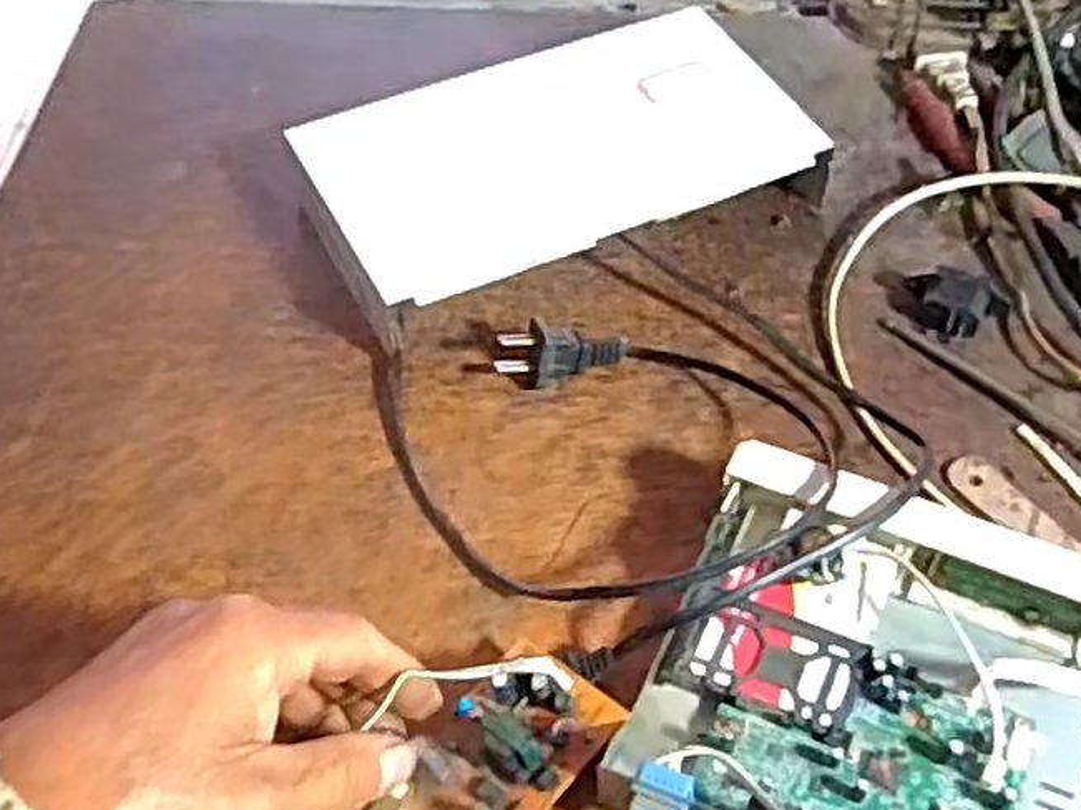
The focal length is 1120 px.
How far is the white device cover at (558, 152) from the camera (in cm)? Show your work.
Endpoints: (325, 247), (765, 70)
True size ≈ 22.4 cm
Size in the image = √((765 − 325)² + (247 − 70)²) = 474 px
Depth = focal length × true size ÷ size in the image = 1120 × 22.4 ÷ 474 = 52.9 cm
